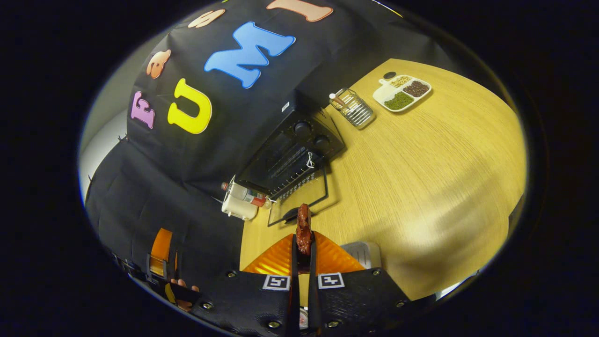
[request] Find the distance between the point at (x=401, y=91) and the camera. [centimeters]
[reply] 27.8 cm
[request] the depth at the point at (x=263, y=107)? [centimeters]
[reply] 62.3 cm
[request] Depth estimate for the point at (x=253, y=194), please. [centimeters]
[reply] 55.9 cm
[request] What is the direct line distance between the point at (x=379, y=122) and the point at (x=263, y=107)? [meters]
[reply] 0.513 m
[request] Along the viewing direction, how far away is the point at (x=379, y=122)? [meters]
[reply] 0.329 m
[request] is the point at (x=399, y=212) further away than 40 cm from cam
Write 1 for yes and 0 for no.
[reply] 0
